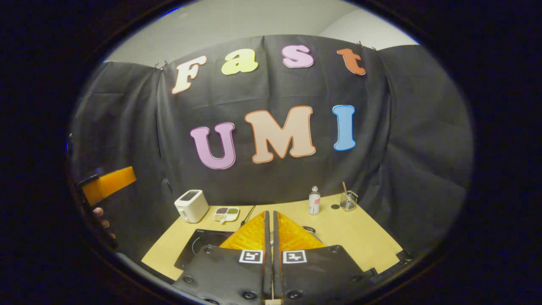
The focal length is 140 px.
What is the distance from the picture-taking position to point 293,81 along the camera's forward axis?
2.121ft

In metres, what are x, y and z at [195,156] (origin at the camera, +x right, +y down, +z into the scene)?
(-0.454, 0.003, 0.717)

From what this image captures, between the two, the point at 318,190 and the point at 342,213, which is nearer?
the point at 342,213

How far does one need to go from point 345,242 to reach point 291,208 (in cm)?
39.7

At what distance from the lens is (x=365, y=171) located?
766mm

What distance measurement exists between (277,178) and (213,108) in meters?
0.587

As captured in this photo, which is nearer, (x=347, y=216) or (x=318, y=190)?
(x=347, y=216)

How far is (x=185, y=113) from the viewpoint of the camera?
26.07 inches

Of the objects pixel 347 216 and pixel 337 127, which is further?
pixel 337 127

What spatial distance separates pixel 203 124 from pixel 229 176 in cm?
37.9

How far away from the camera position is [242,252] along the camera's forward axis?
0.065 metres

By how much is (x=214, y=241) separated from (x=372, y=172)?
1056mm

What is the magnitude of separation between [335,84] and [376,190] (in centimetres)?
88.7

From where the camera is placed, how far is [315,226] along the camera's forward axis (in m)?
0.553

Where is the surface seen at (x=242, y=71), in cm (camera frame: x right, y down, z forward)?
(-16.8, -55.5, 63.2)

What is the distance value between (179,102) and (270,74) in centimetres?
59.2

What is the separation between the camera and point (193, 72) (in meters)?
0.622

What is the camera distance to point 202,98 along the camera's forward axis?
0.652 metres

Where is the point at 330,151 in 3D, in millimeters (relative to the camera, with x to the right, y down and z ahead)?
(341, -25, 735)

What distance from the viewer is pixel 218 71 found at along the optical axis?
0.624 metres

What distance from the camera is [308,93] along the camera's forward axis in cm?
66.1
